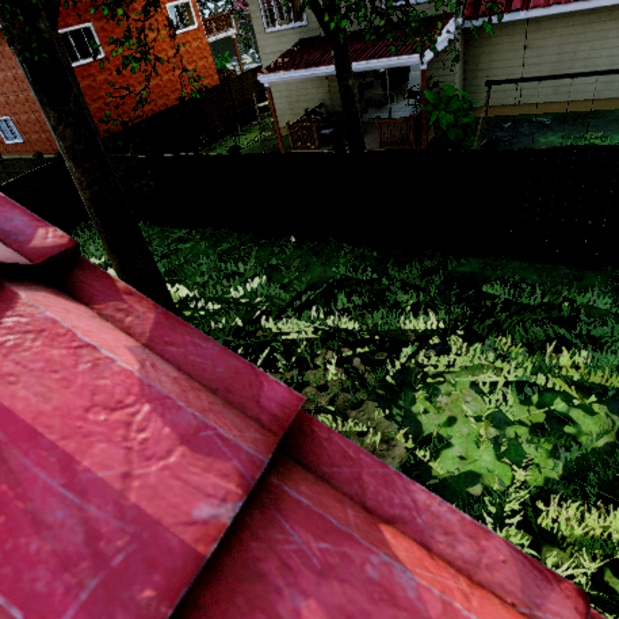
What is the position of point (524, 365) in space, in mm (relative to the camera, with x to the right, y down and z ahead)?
(3358, 876, 6873)

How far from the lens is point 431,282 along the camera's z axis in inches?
362

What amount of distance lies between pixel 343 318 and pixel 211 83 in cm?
2379

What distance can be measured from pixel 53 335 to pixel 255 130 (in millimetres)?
23013

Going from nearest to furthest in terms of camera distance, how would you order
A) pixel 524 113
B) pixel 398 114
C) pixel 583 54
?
pixel 583 54 → pixel 524 113 → pixel 398 114

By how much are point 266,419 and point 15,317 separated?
1.25 feet

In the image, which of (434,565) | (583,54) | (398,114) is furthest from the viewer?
(398,114)

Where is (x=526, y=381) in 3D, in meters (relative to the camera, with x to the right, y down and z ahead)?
(3.36, 1.12, 6.83)

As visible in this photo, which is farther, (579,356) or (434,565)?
(579,356)

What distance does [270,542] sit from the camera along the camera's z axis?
52 cm

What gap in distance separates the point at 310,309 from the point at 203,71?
2293cm

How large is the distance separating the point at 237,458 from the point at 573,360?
7.62 meters

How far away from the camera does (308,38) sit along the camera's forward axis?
16860 mm

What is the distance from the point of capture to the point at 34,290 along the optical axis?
2.18ft

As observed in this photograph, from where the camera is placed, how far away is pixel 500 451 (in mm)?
5934

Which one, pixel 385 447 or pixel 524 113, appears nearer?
pixel 385 447

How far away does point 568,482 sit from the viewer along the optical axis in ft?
18.1

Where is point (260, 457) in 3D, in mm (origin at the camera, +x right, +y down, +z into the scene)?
(-63, 190, 554)

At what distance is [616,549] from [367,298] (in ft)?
18.3

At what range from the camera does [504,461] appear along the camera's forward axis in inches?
230

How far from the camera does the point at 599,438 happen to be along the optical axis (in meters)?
5.85

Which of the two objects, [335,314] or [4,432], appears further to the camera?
[335,314]

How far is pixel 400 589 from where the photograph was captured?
0.53 m
